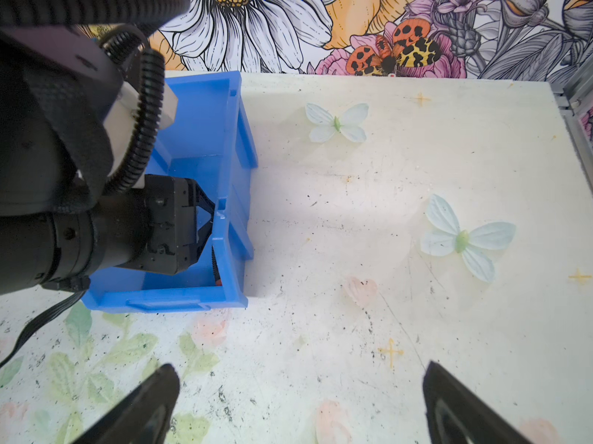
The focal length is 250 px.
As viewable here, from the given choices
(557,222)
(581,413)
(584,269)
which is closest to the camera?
(581,413)

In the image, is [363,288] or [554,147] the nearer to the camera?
[363,288]

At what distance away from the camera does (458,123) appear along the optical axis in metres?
0.388

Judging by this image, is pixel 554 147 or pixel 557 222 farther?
pixel 554 147

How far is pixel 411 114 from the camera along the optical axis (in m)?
0.403

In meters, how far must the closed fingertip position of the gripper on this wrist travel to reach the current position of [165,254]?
0.129

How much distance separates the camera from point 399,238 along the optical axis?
1.021ft

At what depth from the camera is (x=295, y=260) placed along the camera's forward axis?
31.0 centimetres

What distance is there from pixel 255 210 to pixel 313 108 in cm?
20.1

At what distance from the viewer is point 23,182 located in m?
0.085

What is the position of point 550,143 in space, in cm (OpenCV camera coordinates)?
(36.5, -10.5, 35.7)

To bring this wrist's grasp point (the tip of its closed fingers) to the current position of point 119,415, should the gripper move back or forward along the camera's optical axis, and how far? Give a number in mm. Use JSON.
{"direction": "back", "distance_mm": 25}

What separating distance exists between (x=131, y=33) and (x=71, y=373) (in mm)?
333

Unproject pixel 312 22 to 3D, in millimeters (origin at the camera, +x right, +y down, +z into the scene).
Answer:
(26, -304, 420)

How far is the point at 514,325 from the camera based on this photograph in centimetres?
25.8

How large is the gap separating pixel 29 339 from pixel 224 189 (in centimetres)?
30.2

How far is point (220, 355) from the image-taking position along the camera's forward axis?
26.7 cm

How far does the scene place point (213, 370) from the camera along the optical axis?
0.262 metres

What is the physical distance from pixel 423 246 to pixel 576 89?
0.398m

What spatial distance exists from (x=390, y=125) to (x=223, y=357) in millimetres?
383

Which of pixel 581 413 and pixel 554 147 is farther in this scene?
pixel 554 147

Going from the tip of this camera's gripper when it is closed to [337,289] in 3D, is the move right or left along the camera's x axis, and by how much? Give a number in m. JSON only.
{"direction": "right", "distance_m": 0.049}

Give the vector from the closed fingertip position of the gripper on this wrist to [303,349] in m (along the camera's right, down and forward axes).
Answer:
(0.008, 0.075, 0.172)

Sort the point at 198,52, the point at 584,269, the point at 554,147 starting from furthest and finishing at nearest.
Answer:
the point at 198,52 → the point at 554,147 → the point at 584,269

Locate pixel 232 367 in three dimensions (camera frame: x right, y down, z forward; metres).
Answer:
(-0.068, 0.146, 0.261)

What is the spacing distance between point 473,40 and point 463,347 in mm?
434

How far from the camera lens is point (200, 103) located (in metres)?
0.318
